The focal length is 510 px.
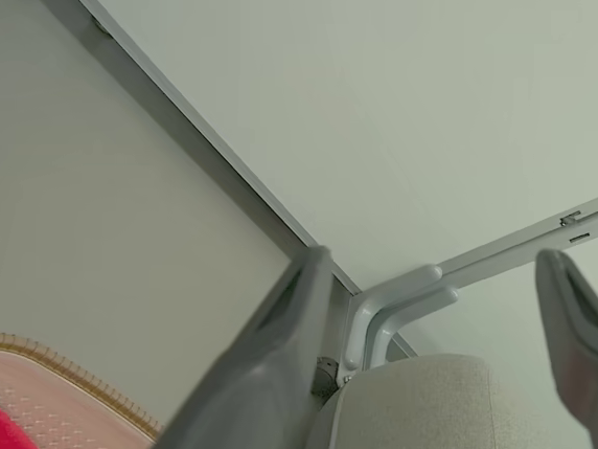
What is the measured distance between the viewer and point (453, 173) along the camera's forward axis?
764 mm

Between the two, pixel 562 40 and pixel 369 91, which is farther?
pixel 369 91

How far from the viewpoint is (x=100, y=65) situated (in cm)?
80.2

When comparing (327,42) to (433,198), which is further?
(433,198)

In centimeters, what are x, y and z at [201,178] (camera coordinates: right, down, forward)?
(-14.8, -7.3, 87.0)

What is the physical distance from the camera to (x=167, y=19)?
0.713 m

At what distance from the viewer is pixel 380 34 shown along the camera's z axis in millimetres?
661

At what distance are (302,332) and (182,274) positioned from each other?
690 millimetres

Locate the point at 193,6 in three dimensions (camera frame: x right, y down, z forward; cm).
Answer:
(-12.8, -27.5, 69.6)

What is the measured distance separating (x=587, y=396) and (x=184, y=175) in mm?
804

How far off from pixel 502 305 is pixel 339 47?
0.552 m

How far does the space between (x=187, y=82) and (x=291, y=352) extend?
73.1 cm

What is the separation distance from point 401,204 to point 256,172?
0.762 feet

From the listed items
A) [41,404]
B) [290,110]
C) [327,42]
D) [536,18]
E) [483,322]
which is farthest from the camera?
[483,322]

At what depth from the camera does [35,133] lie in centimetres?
67.3

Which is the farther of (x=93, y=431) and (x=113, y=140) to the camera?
(x=113, y=140)

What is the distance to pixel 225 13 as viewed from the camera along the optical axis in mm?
692

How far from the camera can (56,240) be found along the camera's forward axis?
638mm

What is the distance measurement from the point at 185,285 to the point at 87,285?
13.7cm

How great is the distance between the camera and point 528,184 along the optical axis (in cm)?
74.8

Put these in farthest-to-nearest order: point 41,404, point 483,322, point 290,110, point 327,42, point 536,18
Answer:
point 483,322 > point 290,110 > point 327,42 > point 536,18 > point 41,404

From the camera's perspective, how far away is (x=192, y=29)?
716mm

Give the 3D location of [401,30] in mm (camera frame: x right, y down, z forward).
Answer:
(132, -250, 653)
